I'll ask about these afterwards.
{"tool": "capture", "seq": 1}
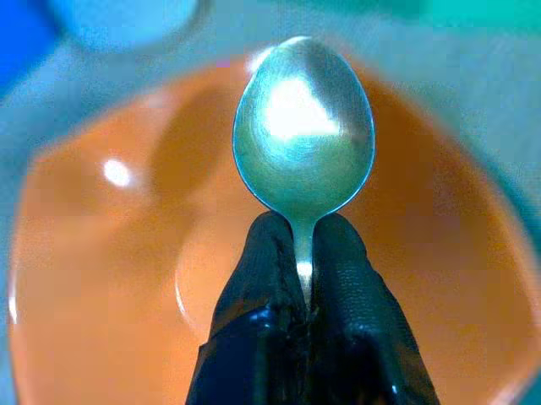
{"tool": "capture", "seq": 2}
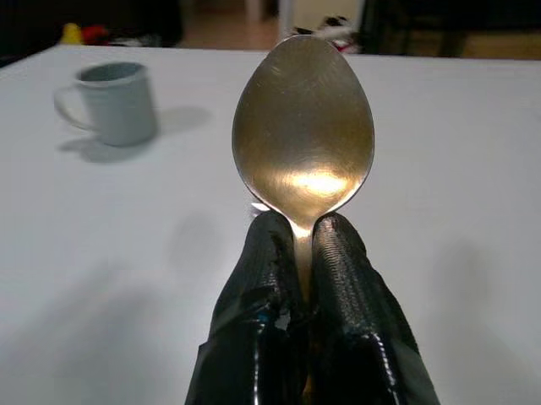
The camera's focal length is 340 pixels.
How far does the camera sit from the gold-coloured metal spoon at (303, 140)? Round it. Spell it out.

eleven centimetres

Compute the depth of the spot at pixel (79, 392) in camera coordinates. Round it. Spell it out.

eighteen centimetres

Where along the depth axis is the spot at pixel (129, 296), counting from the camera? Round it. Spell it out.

twenty-three centimetres

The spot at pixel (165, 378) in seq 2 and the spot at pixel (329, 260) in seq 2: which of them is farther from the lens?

the spot at pixel (165, 378) in seq 2

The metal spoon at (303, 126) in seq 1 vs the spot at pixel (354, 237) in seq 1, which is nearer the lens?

the spot at pixel (354, 237) in seq 1

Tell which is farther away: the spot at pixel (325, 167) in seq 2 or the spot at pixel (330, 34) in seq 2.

the spot at pixel (330, 34) in seq 2

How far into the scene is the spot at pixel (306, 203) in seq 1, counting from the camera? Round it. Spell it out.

eleven centimetres

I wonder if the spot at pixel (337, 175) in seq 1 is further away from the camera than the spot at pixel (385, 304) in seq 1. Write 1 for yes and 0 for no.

1

